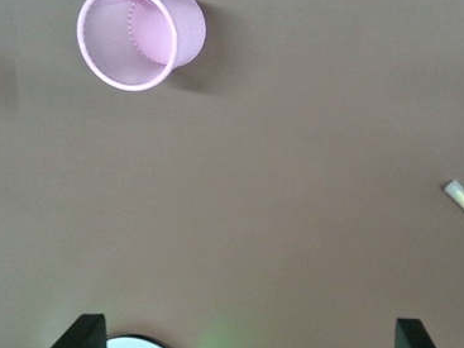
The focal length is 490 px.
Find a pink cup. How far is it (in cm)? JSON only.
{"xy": [135, 33], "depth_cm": 50.8}
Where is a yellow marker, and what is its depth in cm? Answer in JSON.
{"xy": [457, 191], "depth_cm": 51.6}
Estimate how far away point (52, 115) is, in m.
0.561
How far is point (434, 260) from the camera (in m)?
0.557
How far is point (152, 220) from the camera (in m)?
0.592
